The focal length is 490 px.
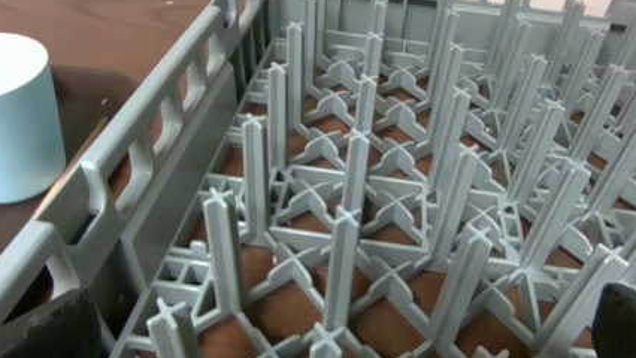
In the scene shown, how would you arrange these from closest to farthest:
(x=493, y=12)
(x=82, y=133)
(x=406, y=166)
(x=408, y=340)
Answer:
1. (x=408, y=340)
2. (x=406, y=166)
3. (x=82, y=133)
4. (x=493, y=12)

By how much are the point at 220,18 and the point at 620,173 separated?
0.883 feet

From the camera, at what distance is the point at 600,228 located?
0.961 feet

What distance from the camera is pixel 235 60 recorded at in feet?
1.186

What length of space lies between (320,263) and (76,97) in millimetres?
251

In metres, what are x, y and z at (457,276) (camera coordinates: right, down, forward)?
(0.059, 0.041, 0.205)

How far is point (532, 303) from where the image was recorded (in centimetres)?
25.5

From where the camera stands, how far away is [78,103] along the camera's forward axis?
38.9cm

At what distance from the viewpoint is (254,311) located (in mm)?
260

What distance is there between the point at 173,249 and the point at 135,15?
33.7 cm

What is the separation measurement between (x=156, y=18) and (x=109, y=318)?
1.209 ft

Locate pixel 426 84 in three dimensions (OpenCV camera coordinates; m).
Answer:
(0.097, -0.084, 0.422)

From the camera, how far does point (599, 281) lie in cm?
18.9

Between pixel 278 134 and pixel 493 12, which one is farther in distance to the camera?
pixel 493 12

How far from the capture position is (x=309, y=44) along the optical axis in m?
0.400

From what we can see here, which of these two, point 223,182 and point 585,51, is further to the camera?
point 585,51

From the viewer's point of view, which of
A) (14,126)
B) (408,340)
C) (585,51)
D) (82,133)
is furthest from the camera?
(585,51)

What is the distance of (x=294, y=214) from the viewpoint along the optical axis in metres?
0.301

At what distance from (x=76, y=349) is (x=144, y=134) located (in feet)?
0.539

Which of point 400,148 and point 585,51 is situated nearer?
point 400,148

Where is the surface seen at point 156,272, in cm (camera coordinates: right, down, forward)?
(-8.4, 4.8, 26.2)

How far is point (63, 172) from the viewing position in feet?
1.078

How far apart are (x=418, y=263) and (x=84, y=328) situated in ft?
0.701
